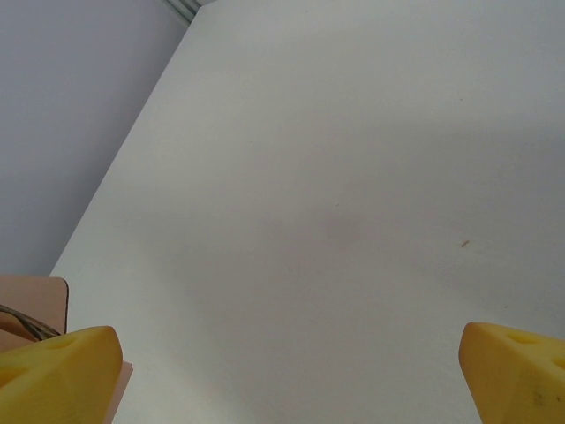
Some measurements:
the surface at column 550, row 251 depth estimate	16.0 cm.
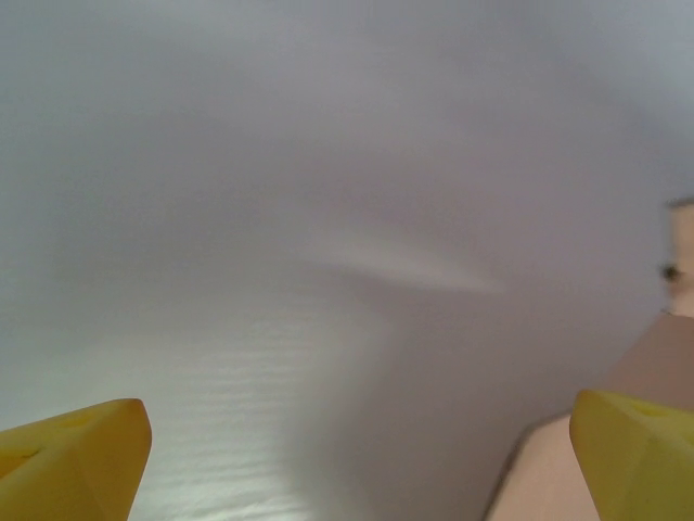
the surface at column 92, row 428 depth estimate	7.7 cm.
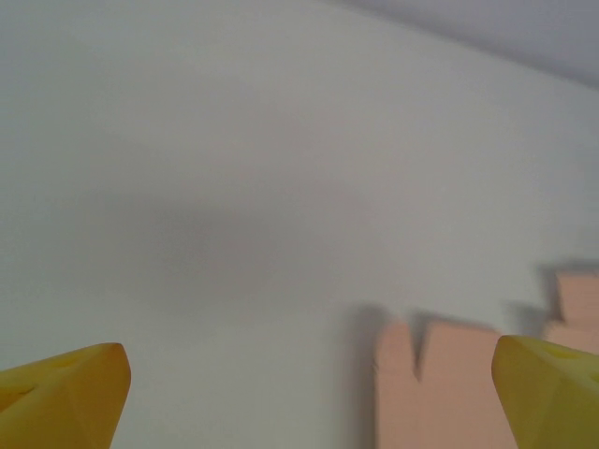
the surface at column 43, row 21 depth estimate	29.0 cm.
